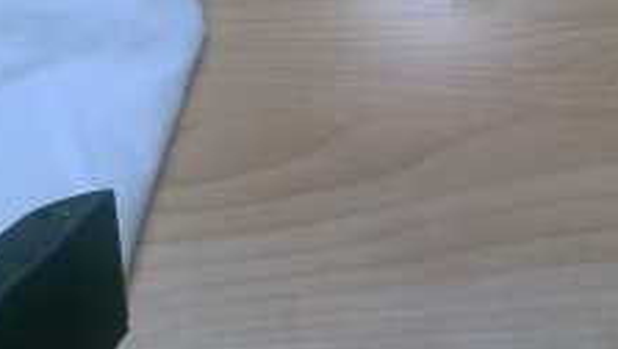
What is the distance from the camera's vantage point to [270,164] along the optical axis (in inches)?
7.79

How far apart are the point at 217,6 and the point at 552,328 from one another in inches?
6.86

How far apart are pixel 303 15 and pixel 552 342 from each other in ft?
0.50

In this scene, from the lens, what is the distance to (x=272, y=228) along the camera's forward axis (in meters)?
0.18

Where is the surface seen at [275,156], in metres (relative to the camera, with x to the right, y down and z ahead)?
(-0.011, -0.006, 0.200)

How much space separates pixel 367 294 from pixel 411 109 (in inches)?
2.74

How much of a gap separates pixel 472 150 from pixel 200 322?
0.10 m

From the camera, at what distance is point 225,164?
0.20 m

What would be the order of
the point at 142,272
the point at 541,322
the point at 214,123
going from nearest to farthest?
the point at 541,322 → the point at 142,272 → the point at 214,123

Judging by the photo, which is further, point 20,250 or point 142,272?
point 142,272

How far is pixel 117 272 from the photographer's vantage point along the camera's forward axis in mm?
88

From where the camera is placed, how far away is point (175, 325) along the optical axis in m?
0.17

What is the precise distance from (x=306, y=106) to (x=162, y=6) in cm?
7.0

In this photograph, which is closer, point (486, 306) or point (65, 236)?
point (65, 236)

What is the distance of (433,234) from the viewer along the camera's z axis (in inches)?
6.96

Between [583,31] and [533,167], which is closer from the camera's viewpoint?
[533,167]

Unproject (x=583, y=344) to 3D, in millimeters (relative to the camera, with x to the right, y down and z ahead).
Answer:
(72, 45, 154)

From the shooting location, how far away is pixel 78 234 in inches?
3.10

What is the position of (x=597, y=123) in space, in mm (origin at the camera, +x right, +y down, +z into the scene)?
(96, -17, 194)

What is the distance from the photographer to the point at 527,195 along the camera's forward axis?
0.592 feet

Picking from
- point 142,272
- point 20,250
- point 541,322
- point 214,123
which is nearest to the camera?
point 20,250

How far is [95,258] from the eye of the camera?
0.270ft

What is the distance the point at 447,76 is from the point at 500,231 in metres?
0.06
